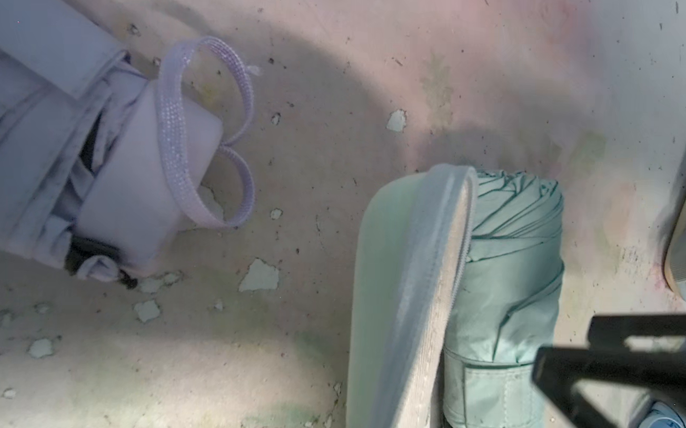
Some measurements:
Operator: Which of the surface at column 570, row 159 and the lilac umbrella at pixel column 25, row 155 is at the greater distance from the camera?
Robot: the surface at column 570, row 159
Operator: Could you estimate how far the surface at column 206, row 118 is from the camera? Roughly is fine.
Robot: 114 mm
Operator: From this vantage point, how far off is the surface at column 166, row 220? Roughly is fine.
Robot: 107 mm
